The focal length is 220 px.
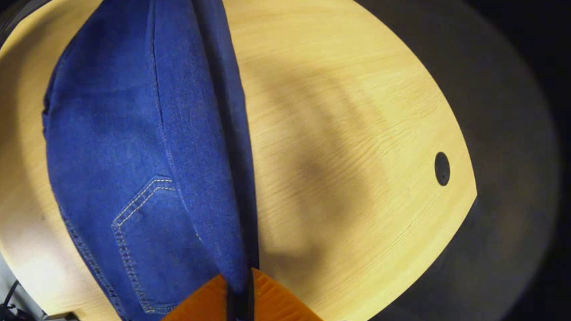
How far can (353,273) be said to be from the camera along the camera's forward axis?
20.8cm

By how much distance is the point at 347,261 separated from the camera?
0.21 metres

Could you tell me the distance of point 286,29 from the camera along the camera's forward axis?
0.754ft

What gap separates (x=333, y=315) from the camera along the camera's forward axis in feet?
0.64

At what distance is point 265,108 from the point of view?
0.20 meters

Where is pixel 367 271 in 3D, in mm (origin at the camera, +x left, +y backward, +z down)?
(-110, -215, 145)

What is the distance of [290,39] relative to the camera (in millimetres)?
228

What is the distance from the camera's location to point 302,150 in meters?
0.21

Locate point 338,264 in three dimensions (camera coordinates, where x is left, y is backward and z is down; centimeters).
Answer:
(-6.4, -20.3, 12.4)

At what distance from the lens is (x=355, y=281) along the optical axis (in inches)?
8.18

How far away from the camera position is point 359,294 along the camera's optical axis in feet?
0.68
